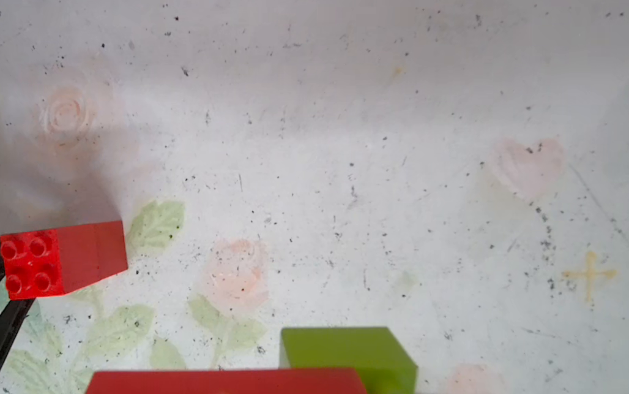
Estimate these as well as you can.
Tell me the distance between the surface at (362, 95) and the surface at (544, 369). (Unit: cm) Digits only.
18.0
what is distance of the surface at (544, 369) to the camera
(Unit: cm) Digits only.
26.3
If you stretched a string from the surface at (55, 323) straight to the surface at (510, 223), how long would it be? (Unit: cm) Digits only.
29.8
